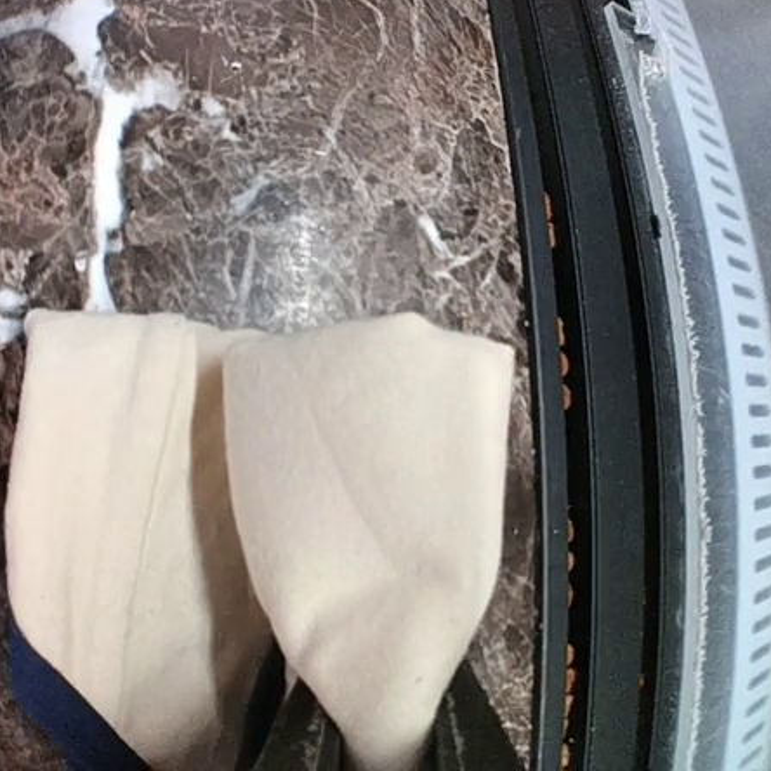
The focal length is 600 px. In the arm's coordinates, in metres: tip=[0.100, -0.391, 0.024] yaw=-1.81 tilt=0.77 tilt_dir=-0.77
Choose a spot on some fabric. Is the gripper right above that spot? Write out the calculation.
Fabric: pixel (355, 500)
Going straight down, the gripper lands at: (386, 672)
Error right in the image ≈ -0.012 m
Error up in the image ≈ 0.031 m
Image right, in the arm's axes = (cos(yaw), sin(yaw)) = (cos(-1.81), sin(-1.81)) = (-0.237, -0.972)
Image up, in the arm's axes = (-sin(yaw), cos(yaw)) = (0.972, -0.237)
Move = error right × image right + error up × image up = -0.012 × (-0.237, -0.972) + 0.031 × (0.972, -0.237) = (0.033, 0.004) m
Goal = tip + move = (0.100, -0.391) + (0.033, 0.004) = (0.133, -0.387) m
Length of the move = √(0.033² + 0.004²) = 0.033 m
Lined up (within 0.02 m)? 0.033 ≥ 0.02, so no
